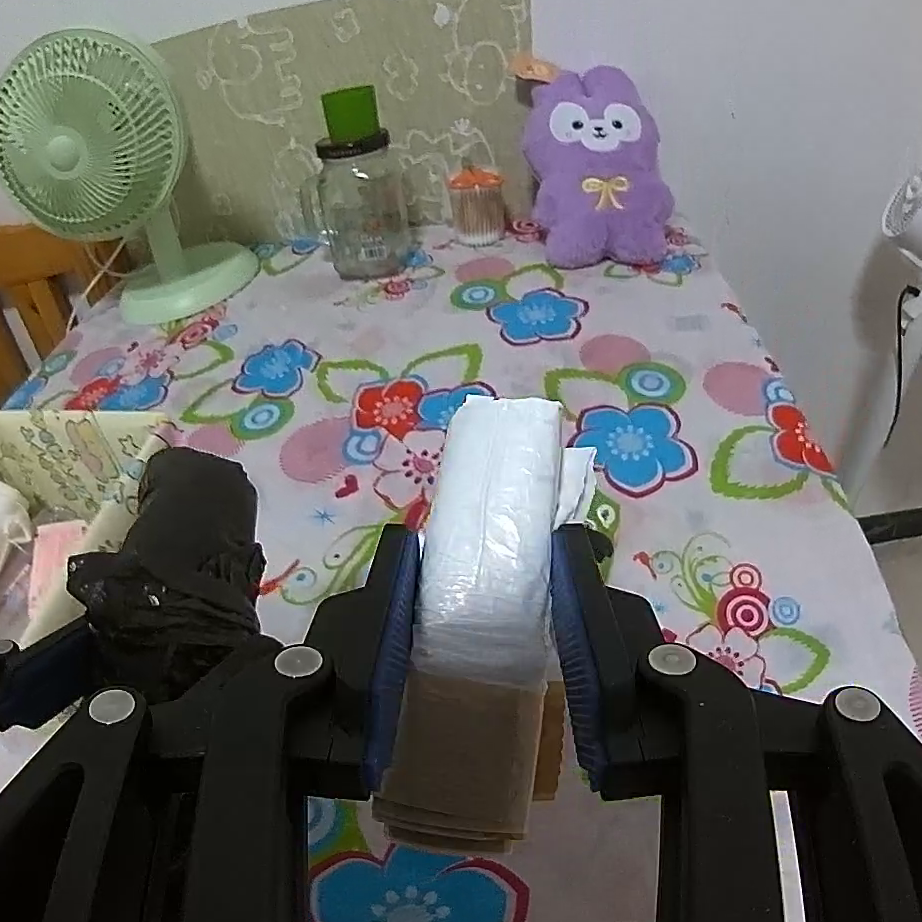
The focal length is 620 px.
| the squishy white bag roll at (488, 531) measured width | 25 mm |
